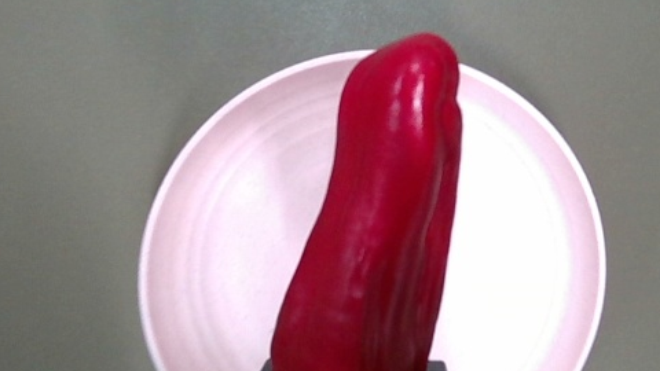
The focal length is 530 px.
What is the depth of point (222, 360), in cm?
24.2
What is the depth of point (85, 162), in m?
0.23
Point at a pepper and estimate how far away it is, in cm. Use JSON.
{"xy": [354, 330], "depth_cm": 12.0}
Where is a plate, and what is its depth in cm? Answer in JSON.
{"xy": [238, 199], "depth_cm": 23.3}
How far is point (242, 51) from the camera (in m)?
0.23
